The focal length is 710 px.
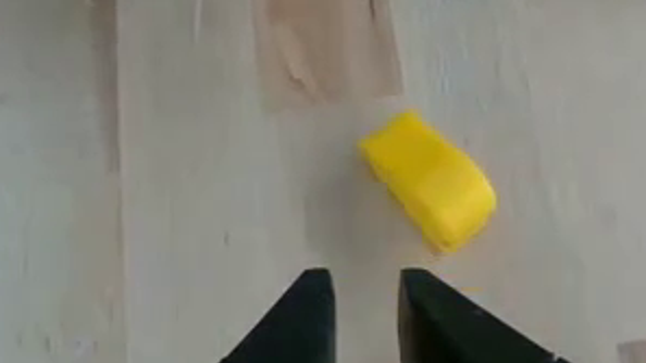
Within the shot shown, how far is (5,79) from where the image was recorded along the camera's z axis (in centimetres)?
22.2

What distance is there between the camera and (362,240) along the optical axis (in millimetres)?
200

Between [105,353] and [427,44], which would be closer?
[105,353]

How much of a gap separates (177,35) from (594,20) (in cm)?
13.1

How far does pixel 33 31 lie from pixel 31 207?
0.060 metres

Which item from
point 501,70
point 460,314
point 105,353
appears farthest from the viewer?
point 501,70

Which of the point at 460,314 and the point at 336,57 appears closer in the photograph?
the point at 460,314

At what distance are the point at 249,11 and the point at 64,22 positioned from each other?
6.0 centimetres

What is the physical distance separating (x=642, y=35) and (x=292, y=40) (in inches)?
4.24

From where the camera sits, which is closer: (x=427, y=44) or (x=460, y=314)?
(x=460, y=314)

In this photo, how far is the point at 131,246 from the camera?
0.203 meters

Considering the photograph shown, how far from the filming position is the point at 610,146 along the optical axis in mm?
206

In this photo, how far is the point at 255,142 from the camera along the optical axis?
211 millimetres

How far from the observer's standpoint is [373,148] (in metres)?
0.196

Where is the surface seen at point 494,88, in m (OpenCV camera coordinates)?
(0.052, -0.028, 0.213)

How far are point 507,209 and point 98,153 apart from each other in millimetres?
122

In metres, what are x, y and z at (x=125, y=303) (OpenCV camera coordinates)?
(-0.056, 0.034, 0.197)

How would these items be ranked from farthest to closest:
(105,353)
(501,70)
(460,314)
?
1. (501,70)
2. (105,353)
3. (460,314)

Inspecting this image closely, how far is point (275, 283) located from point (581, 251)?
86 millimetres

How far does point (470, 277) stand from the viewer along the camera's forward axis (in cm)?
19.6

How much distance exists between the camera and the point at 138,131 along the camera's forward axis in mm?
214

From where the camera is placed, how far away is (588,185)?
0.664ft

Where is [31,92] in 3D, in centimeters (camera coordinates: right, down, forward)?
(-9.2, -2.8, 22.0)
